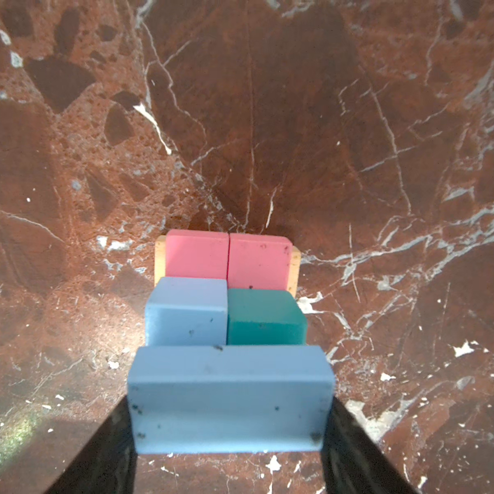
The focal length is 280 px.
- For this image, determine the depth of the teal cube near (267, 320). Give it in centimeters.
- The camera is 10.3 centimeters from the teal cube near (267, 320).
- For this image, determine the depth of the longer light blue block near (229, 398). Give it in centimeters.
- The camera is 8.3 centimeters from the longer light blue block near (229, 398).
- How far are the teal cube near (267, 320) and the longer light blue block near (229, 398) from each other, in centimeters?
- About 3.0 centimeters, straight-line.
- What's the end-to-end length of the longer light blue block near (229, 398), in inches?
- close to 2.4 inches
